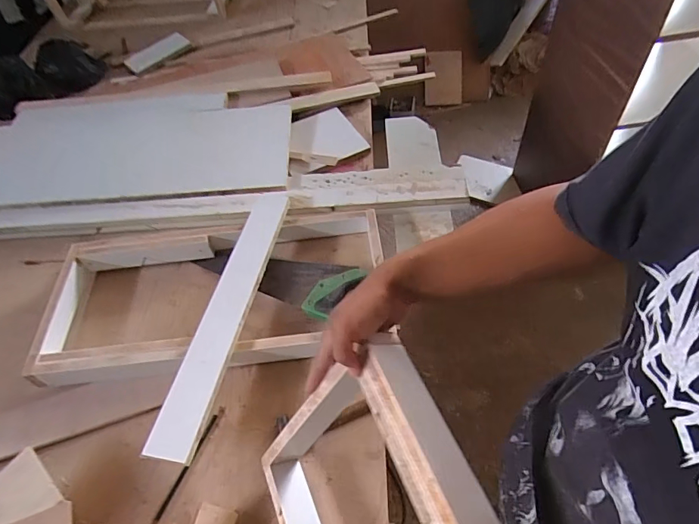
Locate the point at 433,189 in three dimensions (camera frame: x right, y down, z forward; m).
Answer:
(0.169, -0.146, 0.893)

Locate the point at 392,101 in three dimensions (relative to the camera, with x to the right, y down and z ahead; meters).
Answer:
(0.212, -0.780, 2.150)

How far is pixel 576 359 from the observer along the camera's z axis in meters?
1.393

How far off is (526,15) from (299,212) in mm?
1801

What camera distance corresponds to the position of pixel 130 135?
112.0 cm

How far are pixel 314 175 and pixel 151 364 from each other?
0.497 m

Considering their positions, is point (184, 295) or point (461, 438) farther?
point (461, 438)

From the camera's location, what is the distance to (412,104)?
2.189 meters

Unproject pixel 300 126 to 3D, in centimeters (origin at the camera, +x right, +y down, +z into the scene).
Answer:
(-12.2, -33.7, 110.0)

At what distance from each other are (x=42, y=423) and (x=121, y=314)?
205 mm

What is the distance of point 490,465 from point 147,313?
100.3cm

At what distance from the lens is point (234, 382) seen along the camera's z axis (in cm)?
72.8

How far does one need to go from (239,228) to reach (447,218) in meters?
0.417

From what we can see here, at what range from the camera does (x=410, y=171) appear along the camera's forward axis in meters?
0.947

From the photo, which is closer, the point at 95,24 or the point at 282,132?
the point at 282,132

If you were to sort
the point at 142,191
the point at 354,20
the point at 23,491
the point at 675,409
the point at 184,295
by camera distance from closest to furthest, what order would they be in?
the point at 675,409, the point at 23,491, the point at 184,295, the point at 142,191, the point at 354,20

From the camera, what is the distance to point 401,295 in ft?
1.526

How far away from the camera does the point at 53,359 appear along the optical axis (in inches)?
27.73

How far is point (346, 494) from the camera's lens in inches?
24.45

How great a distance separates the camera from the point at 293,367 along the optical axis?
741 mm

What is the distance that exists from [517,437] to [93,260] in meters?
0.794

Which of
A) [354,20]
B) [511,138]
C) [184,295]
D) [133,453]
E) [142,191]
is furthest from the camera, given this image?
[511,138]

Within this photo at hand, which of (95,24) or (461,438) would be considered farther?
(95,24)
